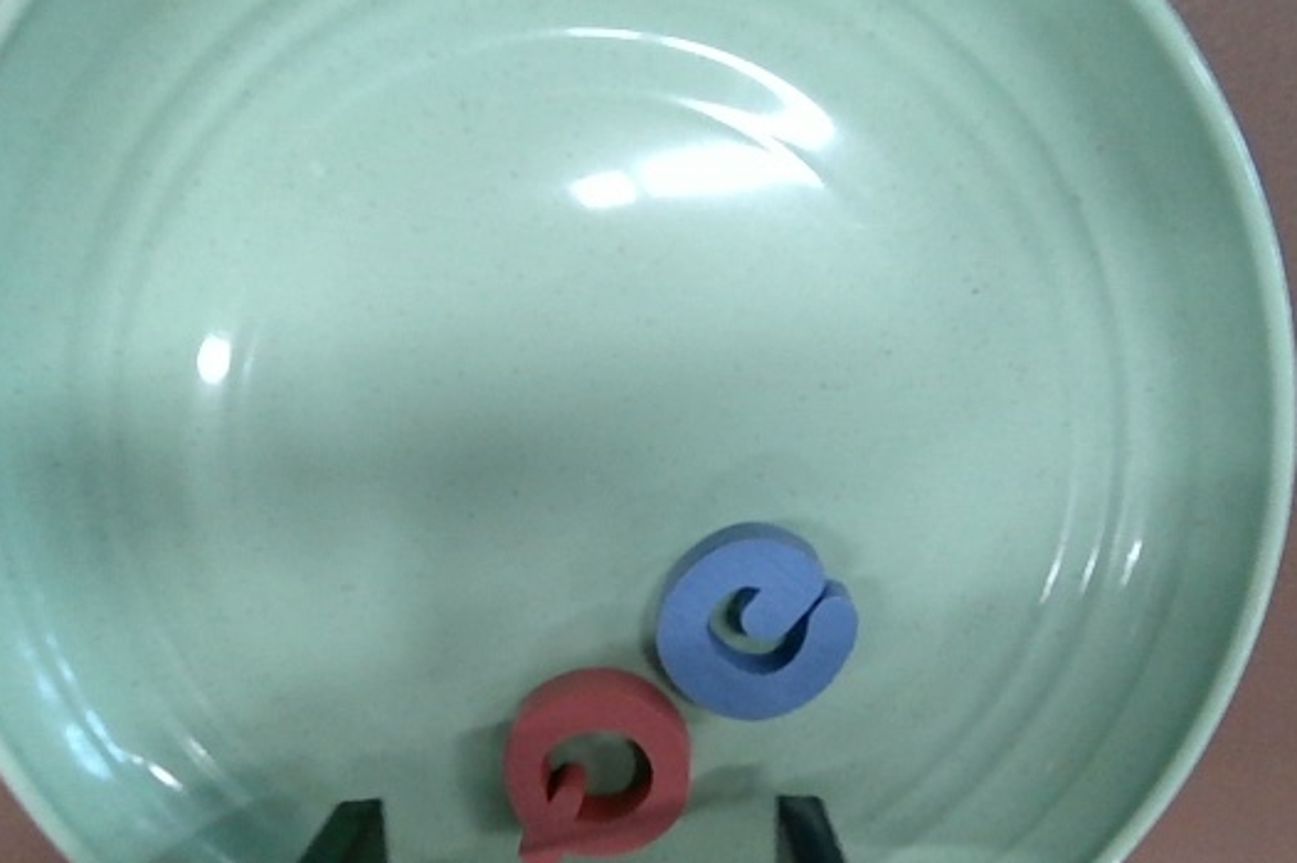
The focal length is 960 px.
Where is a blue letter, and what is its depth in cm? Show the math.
Position in the image: (755, 620)
Endpoints: (674, 686), (822, 568)
Size in pixels = √((822 − 674)² + (686 − 568)²) = 189 px
Physical size ≈ 3.1 cm
Distance from the camera = focal length × physical size ÷ size in pixels = 960 × 3.1 ÷ 189 = 15.7 cm
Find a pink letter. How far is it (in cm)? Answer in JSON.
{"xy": [600, 770], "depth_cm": 16.8}
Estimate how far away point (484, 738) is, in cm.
16.6
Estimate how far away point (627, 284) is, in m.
0.147
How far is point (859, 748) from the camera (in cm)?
16.5
